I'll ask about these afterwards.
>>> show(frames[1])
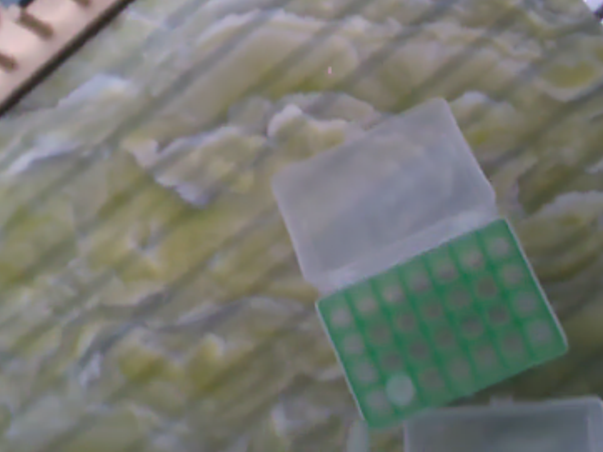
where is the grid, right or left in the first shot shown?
right
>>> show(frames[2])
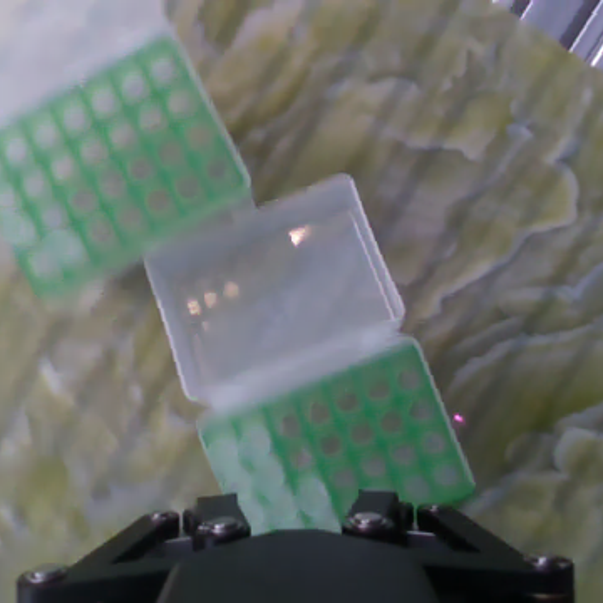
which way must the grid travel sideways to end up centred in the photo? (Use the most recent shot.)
right
